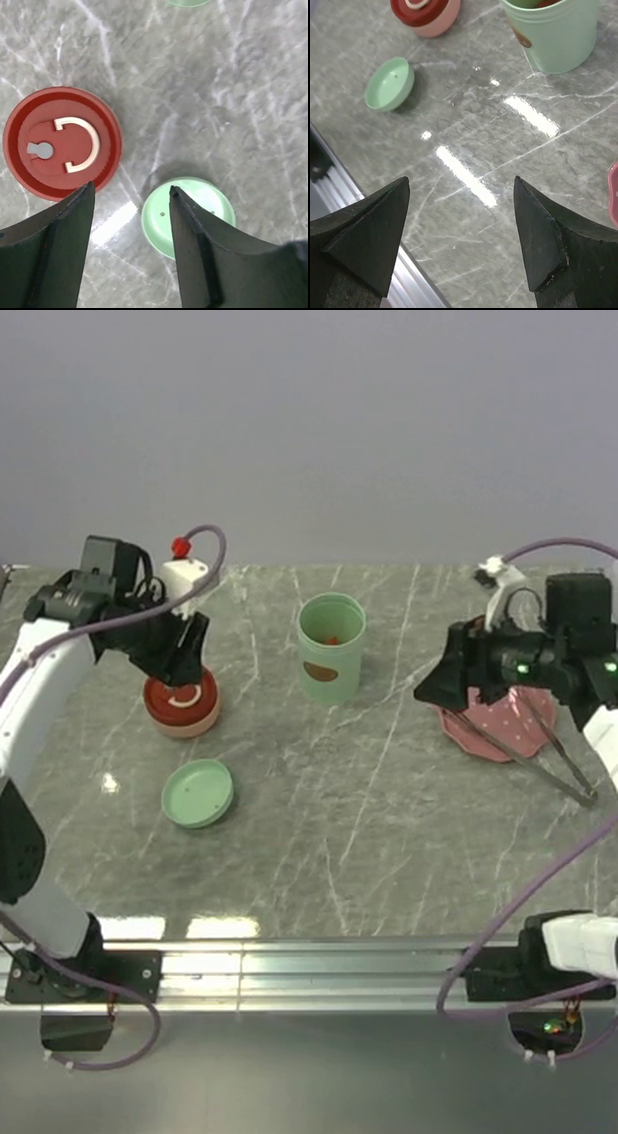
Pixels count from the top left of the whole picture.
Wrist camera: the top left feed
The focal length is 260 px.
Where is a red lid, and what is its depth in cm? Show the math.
Location: (62, 142)
Edges: (5, 155), (119, 128)
Size in pixels = √((119 - 5)² + (155 - 128)²) = 117 px
Real size ≈ 11.4 cm
Distance = focal length × real size / size in pixels = 260 × 11.4 / 117 = 25.3 cm
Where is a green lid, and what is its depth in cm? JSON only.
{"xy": [159, 225], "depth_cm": 34.5}
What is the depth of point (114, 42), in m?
0.302
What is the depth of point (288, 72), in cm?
33.0
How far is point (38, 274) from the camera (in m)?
0.070
